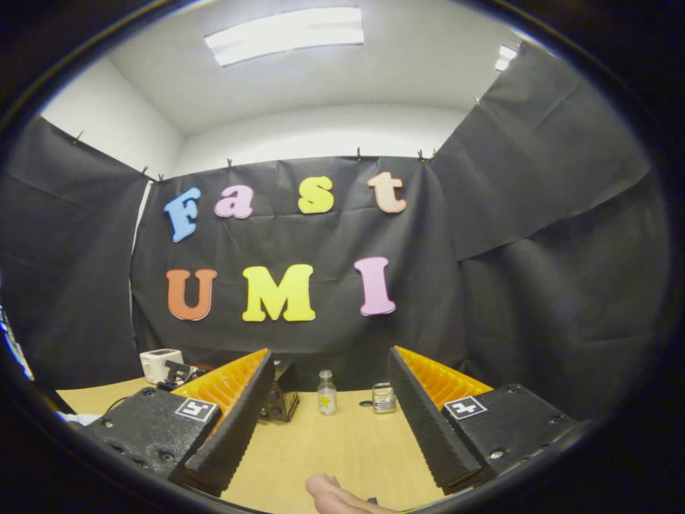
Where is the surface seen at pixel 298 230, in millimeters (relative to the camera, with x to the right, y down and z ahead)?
(-231, -162, 1180)

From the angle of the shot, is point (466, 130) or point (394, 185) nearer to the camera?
point (466, 130)

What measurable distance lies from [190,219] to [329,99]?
7.450ft

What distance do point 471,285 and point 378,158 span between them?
1045 mm

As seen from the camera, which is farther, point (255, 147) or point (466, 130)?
point (255, 147)

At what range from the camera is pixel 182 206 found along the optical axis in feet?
3.654

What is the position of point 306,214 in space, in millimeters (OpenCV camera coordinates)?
(-194, -263, 1209)

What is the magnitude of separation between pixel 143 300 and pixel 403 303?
1423mm

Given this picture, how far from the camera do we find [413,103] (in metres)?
2.223

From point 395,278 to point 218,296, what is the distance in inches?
35.21

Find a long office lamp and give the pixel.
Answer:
(285, 34)

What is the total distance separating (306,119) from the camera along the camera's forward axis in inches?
81.56

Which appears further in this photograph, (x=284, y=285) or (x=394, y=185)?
(x=394, y=185)

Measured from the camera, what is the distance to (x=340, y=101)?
84.47 inches

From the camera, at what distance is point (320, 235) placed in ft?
3.860

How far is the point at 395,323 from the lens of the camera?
3.323 ft

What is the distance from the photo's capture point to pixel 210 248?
1.089m

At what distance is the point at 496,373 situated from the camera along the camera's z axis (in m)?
0.668
